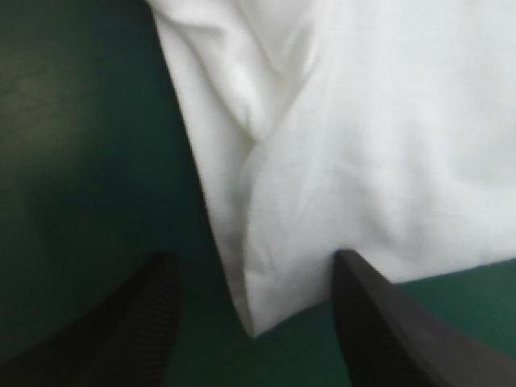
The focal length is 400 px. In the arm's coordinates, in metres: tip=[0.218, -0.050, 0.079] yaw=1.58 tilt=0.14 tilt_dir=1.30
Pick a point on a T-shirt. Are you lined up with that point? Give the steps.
T-shirt: at (323, 162)
Going straight down, the gripper lands at: (259, 278)
Error right in the image ≈ 0.015 m
Error up in the image ≈ 0.040 m
Image right, in the arm's axes = (cos(yaw), sin(yaw)) = (cos(1.58), sin(1.58)) = (-0.009, 1.000)
Image up, in the arm's axes = (-sin(yaw), cos(yaw)) = (-1.000, -0.009)
Move = error right × image right + error up × image up = 0.015 × (-0.009, 1.000) + 0.040 × (-1.000, -0.009) = (-0.040, 0.015) m
New position = tip + move = (0.218, -0.050) + (-0.040, 0.015) = (0.178, -0.035) m
Length of the move = √((-0.040)² + 0.015²) = 0.043 m
Lined up (within 0.02 m)? 0.043 ≥ 0.02, so no
